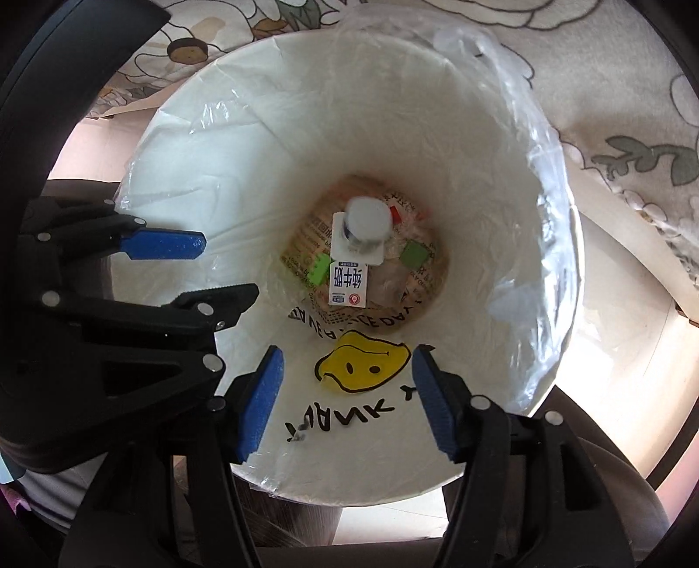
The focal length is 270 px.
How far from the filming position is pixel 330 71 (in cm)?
10.1

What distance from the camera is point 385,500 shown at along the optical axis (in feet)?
0.352

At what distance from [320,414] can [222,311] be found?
130mm

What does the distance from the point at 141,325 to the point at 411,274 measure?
31.4 centimetres

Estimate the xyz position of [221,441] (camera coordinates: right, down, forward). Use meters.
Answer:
(-0.035, 0.044, 0.060)

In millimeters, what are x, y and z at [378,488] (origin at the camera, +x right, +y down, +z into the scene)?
(18, 113, 118)

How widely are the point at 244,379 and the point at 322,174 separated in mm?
251

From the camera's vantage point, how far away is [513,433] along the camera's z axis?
0.204ft

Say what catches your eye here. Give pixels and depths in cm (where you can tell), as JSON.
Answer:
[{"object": "milk carton", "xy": [347, 267], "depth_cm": 33.6}, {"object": "pale sunlit floor", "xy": [621, 372]}]

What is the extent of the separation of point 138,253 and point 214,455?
115mm

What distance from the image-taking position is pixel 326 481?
134mm

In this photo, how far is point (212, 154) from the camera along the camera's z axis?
15.4cm

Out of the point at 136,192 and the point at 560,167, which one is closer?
the point at 560,167

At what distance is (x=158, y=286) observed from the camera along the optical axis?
0.521 feet

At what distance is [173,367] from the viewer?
0.065 m

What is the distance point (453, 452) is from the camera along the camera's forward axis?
6.5cm

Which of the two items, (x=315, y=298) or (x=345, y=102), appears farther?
(x=315, y=298)

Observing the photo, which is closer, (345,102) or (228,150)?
(345,102)
